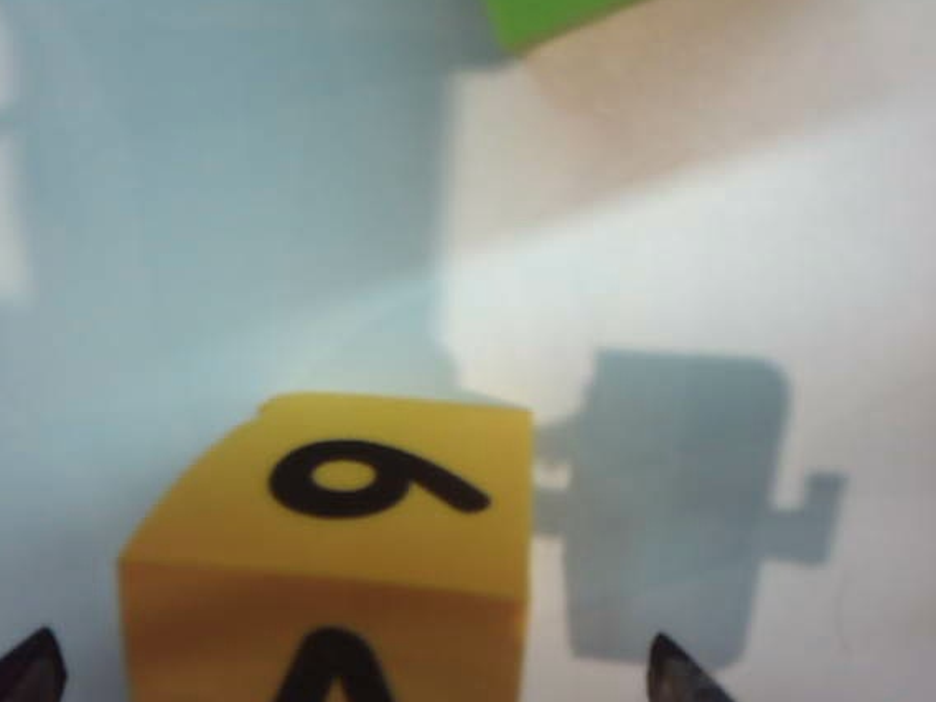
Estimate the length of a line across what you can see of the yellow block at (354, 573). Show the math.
Physical span ≈ 4.8 cm
Edges: (121, 573), (528, 573)
Apparent span = 528 − 121 = 407 px
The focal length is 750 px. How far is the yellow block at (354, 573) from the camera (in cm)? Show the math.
Depth = focal length × physical span ÷ apparent span = 750 × 4.8 ÷ 407 = 8.8 cm
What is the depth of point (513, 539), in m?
0.093
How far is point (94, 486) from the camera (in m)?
0.150
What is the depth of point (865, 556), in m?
0.130
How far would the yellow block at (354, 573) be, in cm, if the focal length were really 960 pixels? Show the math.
Depth = focal length × physical span ÷ apparent span = 960 × 4.8 ÷ 407 = 11.3 cm
